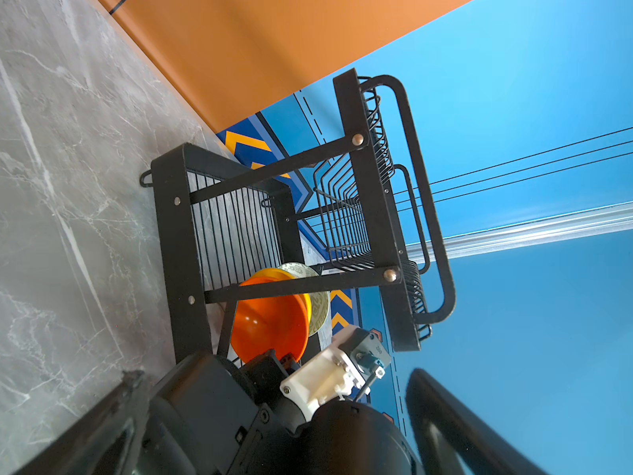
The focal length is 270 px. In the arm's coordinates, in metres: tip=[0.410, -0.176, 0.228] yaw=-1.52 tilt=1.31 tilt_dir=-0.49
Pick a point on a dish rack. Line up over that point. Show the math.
Dish rack: pixel (177, 247)
Where the gripper would land: (8, 387)
Offset right in the image ≈ 0.082 m
Offset up in the image ≈ 0.126 m
Image right, in the arm's axes = (cos(yaw), sin(yaw)) = (cos(-1.52), sin(-1.52)) = (0.051, -0.999)
Image up, in the arm's axes = (-sin(yaw), cos(yaw)) = (0.999, 0.051)
Move = offset right * image right + offset up * image up = 0.082 * (0.051, -0.999) + 0.126 * (0.999, 0.051) = (0.130, -0.075) m
New position = tip + move = (0.410, -0.176) + (0.130, -0.075) = (0.540, -0.251) m
Distance to move = sqrt(0.130^2 + (-0.075)^2) = 0.150 m
Lined up before moving (within 0.02 m)? 0.150 >= 0.02, so no
